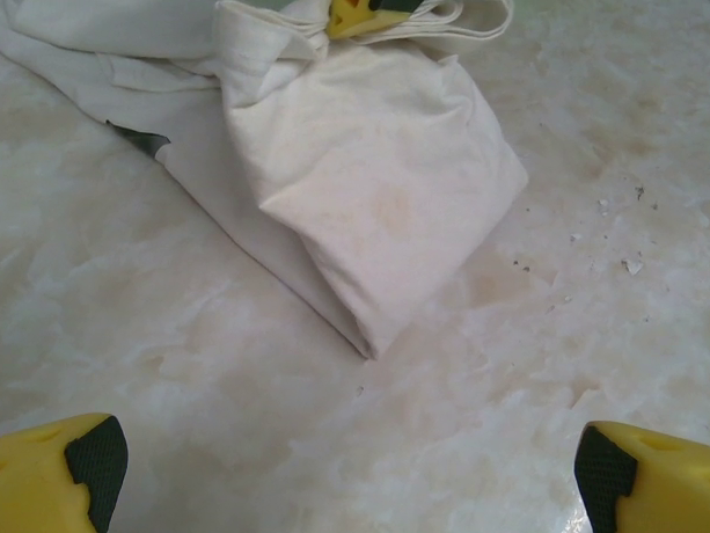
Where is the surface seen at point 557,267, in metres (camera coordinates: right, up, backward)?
(0.137, 0.000, -0.308)

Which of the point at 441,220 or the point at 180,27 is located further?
the point at 180,27

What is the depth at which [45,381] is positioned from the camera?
0.727 feet

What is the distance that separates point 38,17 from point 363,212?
13.12 inches

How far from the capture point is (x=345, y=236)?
23.8 cm

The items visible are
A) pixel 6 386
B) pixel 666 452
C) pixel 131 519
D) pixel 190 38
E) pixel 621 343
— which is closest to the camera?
pixel 666 452

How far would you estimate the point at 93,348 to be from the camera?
234 mm

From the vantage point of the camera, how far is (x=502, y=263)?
11.93 inches

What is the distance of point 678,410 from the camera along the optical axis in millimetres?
266

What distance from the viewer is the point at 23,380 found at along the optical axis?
22.0 cm

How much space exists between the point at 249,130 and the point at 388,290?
107 mm

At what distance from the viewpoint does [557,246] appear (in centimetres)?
31.9

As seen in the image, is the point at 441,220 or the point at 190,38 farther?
the point at 190,38

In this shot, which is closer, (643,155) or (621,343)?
(621,343)

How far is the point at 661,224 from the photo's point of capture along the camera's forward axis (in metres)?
0.346

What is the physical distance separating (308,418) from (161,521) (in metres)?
0.080

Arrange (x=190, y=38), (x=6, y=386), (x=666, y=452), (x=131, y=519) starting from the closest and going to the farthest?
(x=666, y=452), (x=131, y=519), (x=6, y=386), (x=190, y=38)

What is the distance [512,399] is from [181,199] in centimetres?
23.5

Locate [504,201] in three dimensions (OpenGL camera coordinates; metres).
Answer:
(0.096, 0.042, -0.296)

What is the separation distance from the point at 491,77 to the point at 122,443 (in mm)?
417

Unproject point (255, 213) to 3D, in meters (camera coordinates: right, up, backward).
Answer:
(-0.064, 0.034, -0.294)

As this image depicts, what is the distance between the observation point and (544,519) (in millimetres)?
223

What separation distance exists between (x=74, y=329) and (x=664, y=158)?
0.455 m
